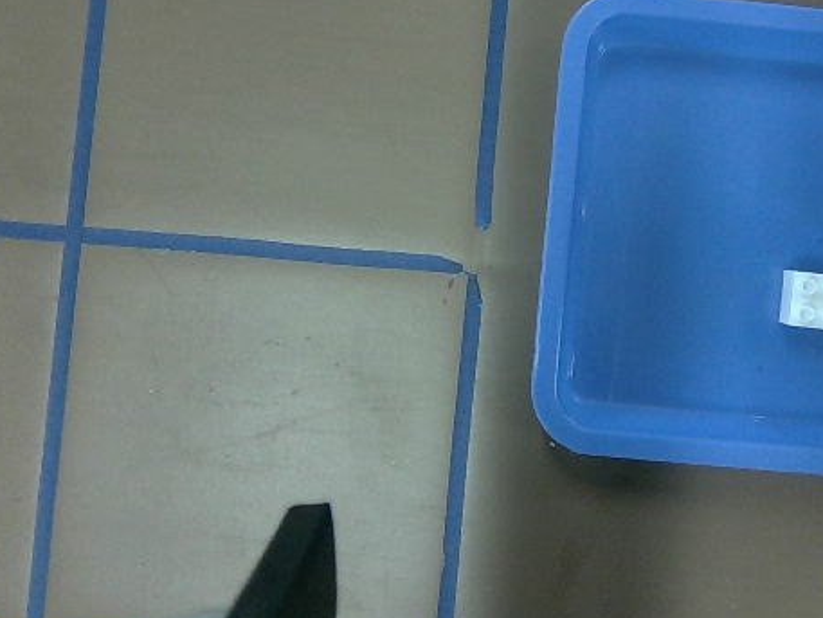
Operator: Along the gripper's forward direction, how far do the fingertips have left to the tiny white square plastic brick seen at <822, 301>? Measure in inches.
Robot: 12.8 in
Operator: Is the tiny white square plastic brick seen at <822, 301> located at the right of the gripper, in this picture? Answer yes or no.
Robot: yes
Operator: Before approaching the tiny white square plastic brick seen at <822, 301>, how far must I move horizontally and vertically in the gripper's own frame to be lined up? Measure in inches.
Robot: right 6.3 in; down 1.2 in
